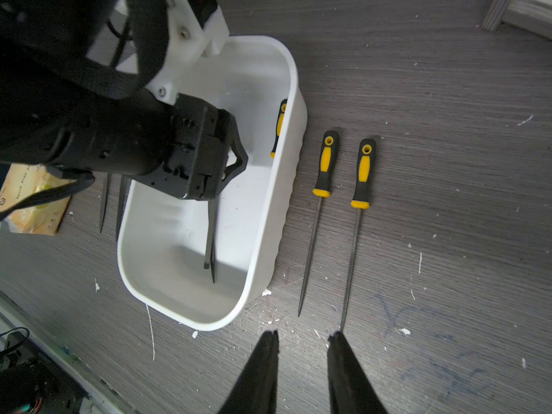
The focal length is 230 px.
**How much more must the gripper move forward for its fingers to be level with the smooth white plastic storage box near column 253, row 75, in inches?**
8.6 in

**Left or right: which way must the jaws travel to line up with the smooth white plastic storage box?**
Left

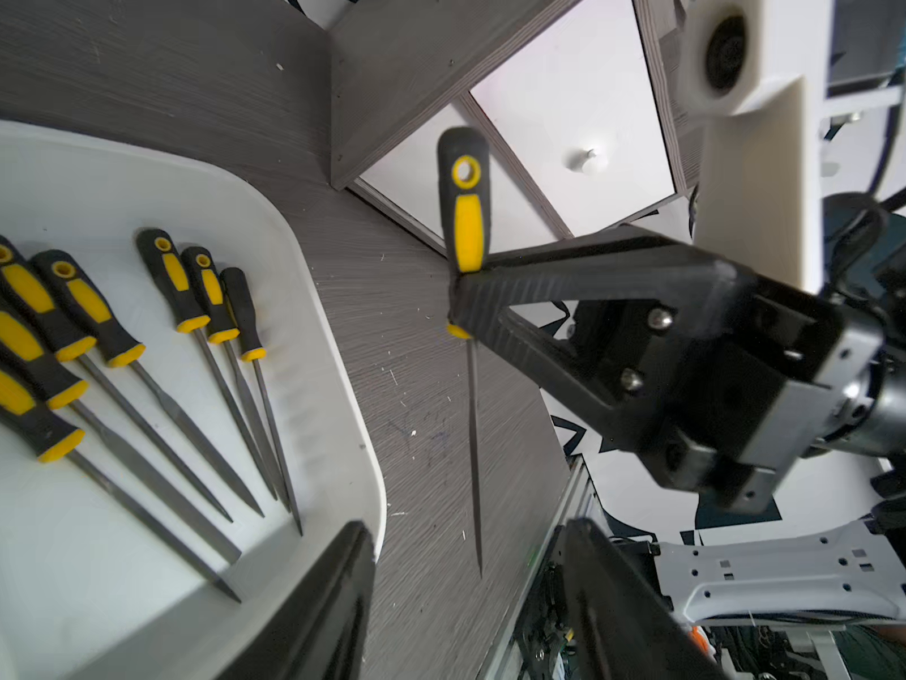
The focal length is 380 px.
**How much more must the gripper move forward for its fingers to be level with the blade near column 73, row 457, in inches?**
2.7 in

**Left or right: which way must the jaws travel to line up with the blade near column 73, row 457?**
Left

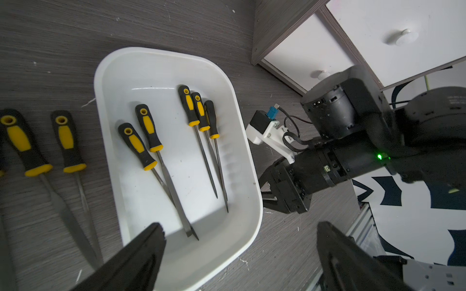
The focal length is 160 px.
**How much more must the gripper move forward for its fingers to be level with the black-and-yellow-handled steel file near column 143, row 113, in inches?**
5.7 in

**Left or right: which way must the jaws travel to line up with the black-and-yellow-handled steel file near column 143, row 113?**
Left

